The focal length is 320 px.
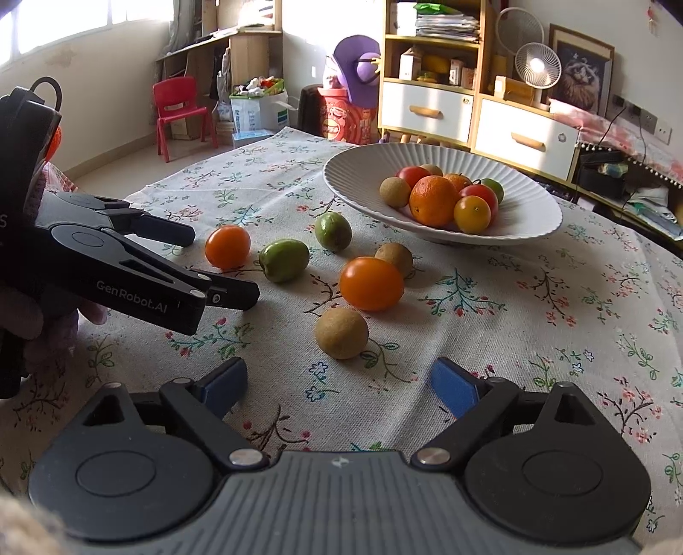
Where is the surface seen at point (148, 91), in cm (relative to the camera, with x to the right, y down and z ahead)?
(-142.0, -148.9, 171.3)

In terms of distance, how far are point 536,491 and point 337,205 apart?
27.1 centimetres

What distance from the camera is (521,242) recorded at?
0.171 m

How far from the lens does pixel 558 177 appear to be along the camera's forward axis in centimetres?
85.1

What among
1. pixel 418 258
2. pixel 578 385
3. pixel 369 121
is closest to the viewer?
pixel 578 385

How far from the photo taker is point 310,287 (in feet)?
0.664

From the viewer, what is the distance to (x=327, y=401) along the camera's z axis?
141mm

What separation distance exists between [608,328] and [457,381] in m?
0.157

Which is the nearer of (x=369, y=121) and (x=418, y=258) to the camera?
(x=418, y=258)

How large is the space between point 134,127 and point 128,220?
2.385m

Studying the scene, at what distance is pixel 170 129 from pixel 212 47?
2.635 ft

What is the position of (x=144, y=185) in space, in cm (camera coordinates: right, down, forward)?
(-93.1, -50.2, 126.2)

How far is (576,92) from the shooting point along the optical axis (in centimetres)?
78.3

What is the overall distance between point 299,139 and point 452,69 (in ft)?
3.022

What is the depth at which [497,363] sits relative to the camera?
0.150 m

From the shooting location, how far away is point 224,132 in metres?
1.624

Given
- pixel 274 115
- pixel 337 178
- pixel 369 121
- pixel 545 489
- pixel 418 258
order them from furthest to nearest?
pixel 274 115 → pixel 369 121 → pixel 337 178 → pixel 418 258 → pixel 545 489

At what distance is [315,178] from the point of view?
331mm

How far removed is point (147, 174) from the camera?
1391mm

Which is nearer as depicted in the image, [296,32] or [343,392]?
[343,392]

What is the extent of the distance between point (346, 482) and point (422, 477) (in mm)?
14

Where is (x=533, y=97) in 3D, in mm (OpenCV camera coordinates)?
(709, -699, 832)
